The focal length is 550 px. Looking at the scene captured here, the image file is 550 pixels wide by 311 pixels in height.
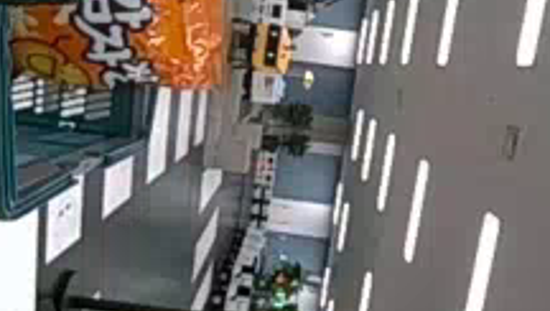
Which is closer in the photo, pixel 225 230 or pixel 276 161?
pixel 225 230

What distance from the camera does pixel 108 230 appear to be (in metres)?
3.37

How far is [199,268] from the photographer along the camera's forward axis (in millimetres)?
7507

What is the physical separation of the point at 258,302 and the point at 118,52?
10.57 metres

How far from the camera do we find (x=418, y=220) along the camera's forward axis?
251.68 inches

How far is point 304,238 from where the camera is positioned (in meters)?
12.22

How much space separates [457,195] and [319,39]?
731.2 cm

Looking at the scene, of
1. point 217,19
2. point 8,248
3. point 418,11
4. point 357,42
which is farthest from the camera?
point 357,42

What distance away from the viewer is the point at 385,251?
7.80 metres

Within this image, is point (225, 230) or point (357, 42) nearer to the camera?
point (225, 230)

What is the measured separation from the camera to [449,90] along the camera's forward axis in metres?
5.98

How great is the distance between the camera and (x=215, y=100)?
265.15 inches

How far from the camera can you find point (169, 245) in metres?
5.29

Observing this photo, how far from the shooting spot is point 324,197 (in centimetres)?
1217.7

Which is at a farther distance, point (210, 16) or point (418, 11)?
point (418, 11)

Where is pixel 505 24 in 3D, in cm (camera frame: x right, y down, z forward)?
(191.3, -109.0, 455.8)

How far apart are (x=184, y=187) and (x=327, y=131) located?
6.66 m

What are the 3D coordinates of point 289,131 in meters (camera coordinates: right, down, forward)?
(0.323, -0.548, 12.626)

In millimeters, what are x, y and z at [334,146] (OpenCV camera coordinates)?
(1315, -192, 12133)

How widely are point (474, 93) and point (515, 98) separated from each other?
948mm

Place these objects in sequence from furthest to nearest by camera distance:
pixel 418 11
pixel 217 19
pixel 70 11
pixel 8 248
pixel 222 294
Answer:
pixel 222 294 > pixel 418 11 > pixel 8 248 > pixel 217 19 > pixel 70 11

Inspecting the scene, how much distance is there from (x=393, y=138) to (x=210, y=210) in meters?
3.00

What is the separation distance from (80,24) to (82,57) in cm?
3.4
